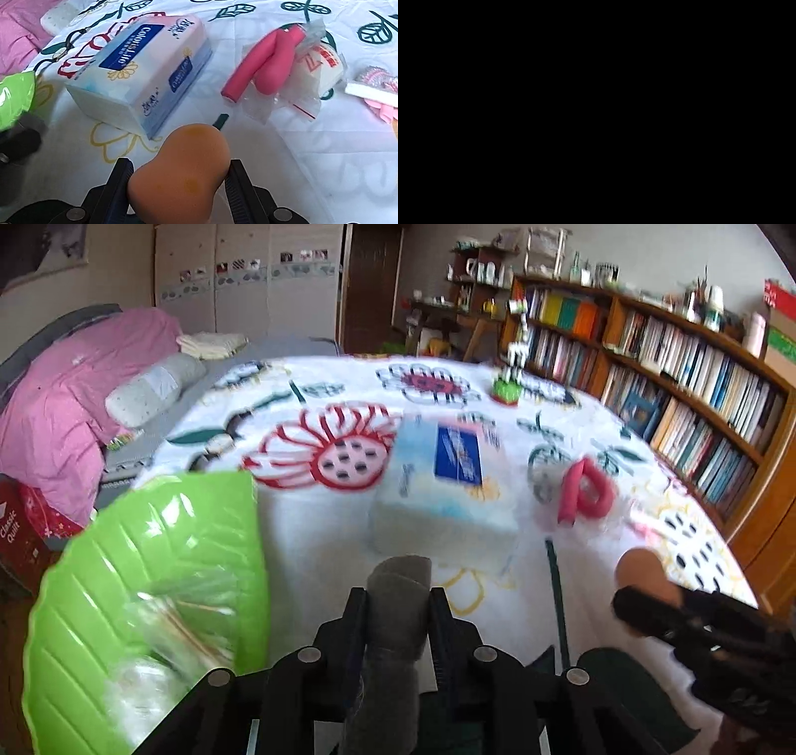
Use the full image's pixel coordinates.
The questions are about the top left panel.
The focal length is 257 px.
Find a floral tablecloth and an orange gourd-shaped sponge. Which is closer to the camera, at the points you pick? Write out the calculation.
Floral tablecloth: pixel (363, 171), depth ≈ 13.7 cm
Orange gourd-shaped sponge: pixel (181, 179), depth ≈ 9.6 cm
Depths: 9.6 < 13.7
Answer: orange gourd-shaped sponge
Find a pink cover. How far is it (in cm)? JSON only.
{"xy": [19, 12], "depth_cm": 127.1}
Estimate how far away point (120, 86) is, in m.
0.20
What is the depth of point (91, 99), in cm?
21.7
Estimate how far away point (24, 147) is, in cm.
16.2
